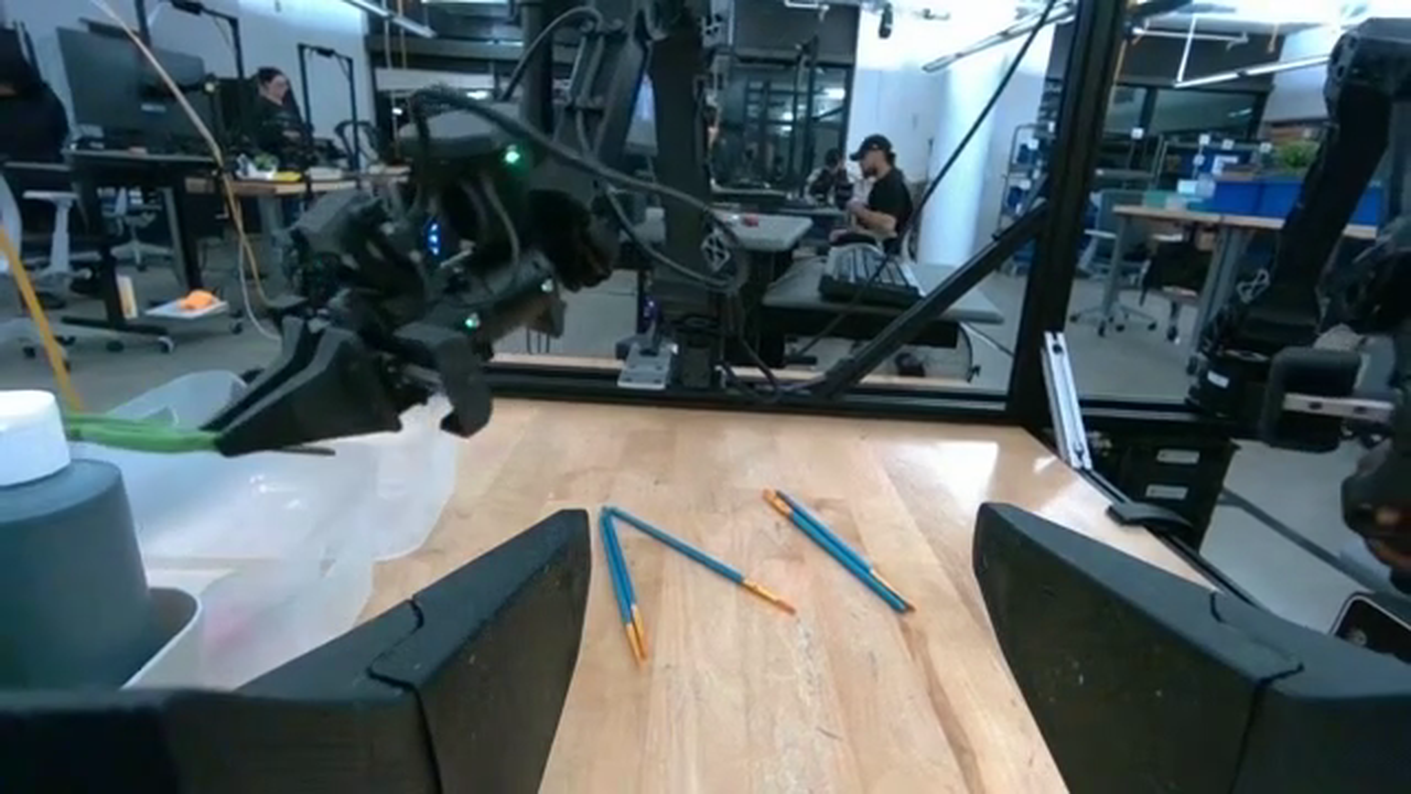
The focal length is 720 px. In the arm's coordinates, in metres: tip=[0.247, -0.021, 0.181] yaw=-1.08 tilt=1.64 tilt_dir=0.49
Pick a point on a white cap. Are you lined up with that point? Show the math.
White cap: at (31, 422)
Where the gripper would land if it went straight down: below the image
Gap right in the image ~ -0.213 m
Gap up in the image ~ 0.102 m
Image right, in the arm's axes = (cos(yaw), sin(yaw)) = (cos(-1.08), sin(-1.08)) = (0.471, -0.882)
Image up, in the arm's axes = (-sin(yaw), cos(yaw)) = (0.882, 0.471)
Move = gap right * image right + gap up * image up = -0.213 * (0.471, -0.882) + 0.102 * (0.882, 0.471) = (-0.010, 0.236) m
Goal = tip + move = (0.247, -0.021) + (-0.010, 0.236) = (0.237, 0.215) m
Length of the move = sqrt((-0.010)**2 + 0.236**2) = 0.236 m
Lined up (within 0.02 m)? 0.236 >= 0.02, so no
